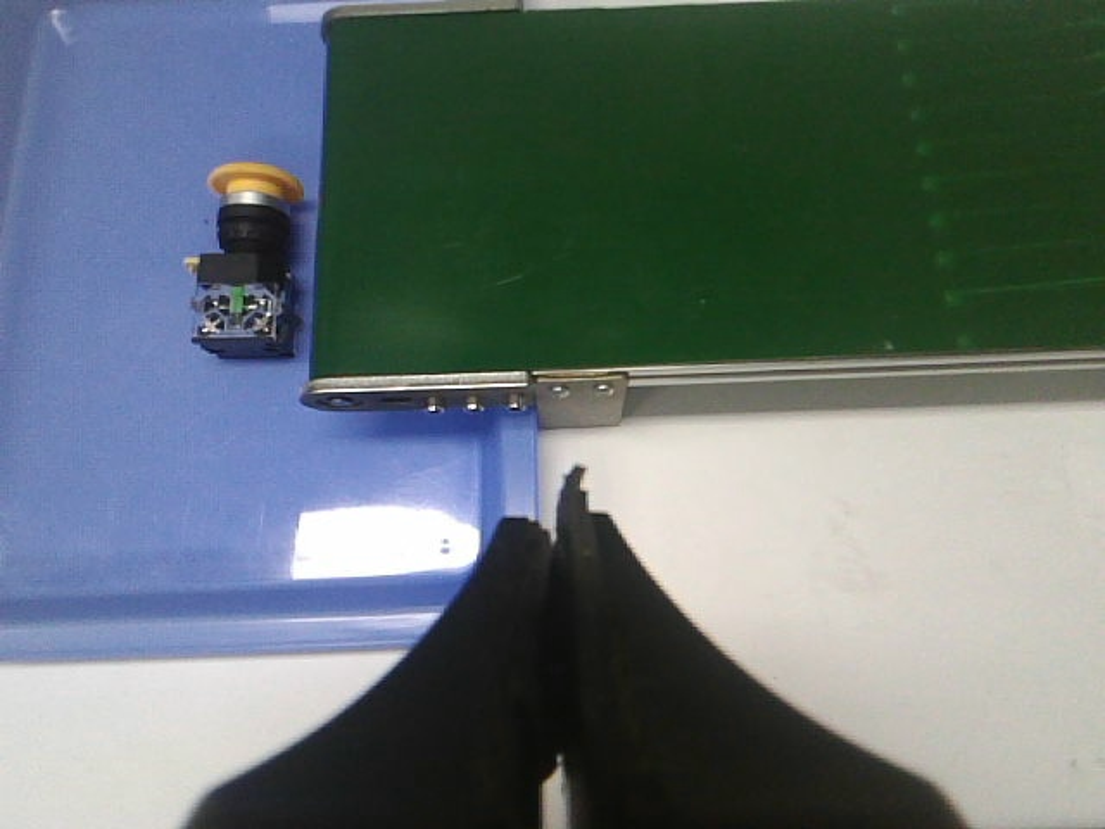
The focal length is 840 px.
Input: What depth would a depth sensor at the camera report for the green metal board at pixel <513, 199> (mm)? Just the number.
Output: 312
